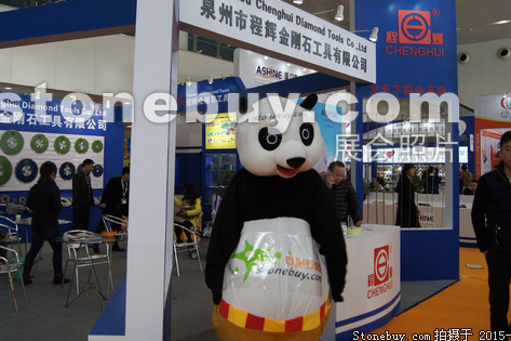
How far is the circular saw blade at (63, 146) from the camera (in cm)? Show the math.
Opposite edges: (62, 135), (62, 154)
Real size ~ 42.2 cm
Size in pixels = 154 - 135 = 19 px
Focal length ~ 490 px
Distance from the camera = focal length * real size / size in pixels = 490 * 42.2 / 19 = 1088.3 cm
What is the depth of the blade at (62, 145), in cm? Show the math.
Opposite edges: (62, 135), (62, 154)
Real size ~ 42.2 cm
Size in pixels = 154 - 135 = 19 px
Distance from the camera = focal length * real size / size in pixels = 490 * 42.2 / 19 = 1088.3 cm
